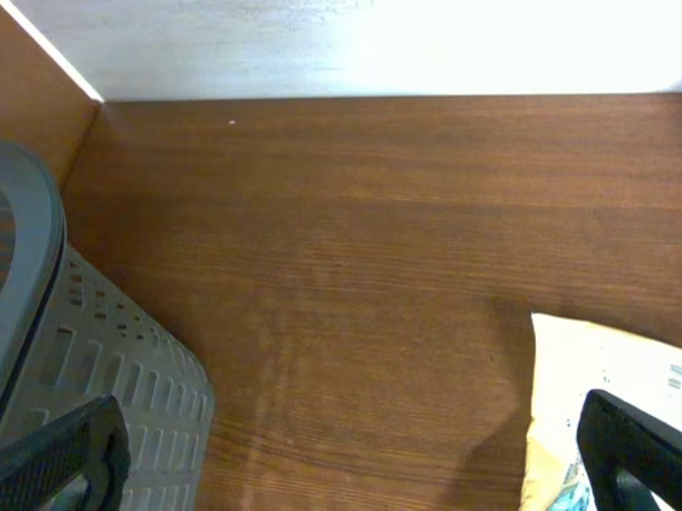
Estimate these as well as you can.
if the hand moves 20 inches straight ahead, does it still fall short of the pale snack bag near (591, 355)
(A) No (B) Yes
A
The pale snack bag near (591, 355) — left of the gripper or not?
(A) Yes (B) No
B
I want to know the distance between the gripper fingertips and the grey perforated plastic basket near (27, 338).
(A) 6 inches (B) 9 inches (C) 15 inches (D) 3 inches
A
